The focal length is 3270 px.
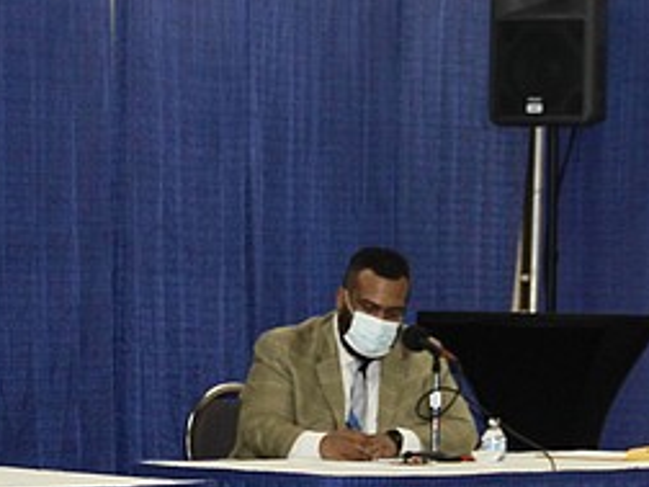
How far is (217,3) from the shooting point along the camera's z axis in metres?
10.5

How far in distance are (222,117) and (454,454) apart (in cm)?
251

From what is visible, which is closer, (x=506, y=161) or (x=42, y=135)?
(x=42, y=135)

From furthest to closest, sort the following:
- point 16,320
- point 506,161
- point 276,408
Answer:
point 506,161, point 16,320, point 276,408

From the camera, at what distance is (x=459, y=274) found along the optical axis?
37.8 feet

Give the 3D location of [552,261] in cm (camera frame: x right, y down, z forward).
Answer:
(81, 6, 1168)

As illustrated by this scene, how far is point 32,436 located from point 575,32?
243 cm

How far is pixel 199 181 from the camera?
412 inches

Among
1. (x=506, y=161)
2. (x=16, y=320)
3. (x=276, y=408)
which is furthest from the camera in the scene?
(x=506, y=161)

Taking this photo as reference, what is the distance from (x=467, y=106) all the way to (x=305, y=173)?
0.93m

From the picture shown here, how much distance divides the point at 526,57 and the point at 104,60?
67.1 inches

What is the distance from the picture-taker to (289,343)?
27.6 feet

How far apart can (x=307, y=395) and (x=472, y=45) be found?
3369mm

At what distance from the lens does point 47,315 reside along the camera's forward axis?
32.7 feet

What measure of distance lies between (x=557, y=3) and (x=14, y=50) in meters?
2.13

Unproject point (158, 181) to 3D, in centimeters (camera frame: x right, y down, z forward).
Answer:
(-52, -19, 1032)

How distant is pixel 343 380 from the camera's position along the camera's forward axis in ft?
27.8

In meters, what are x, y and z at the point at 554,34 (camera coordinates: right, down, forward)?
(0.78, -0.71, 11.10)

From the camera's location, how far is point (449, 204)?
11468 mm

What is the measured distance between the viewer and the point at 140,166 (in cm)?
1026

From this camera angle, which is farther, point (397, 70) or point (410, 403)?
point (397, 70)

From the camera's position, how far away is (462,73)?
37.8ft
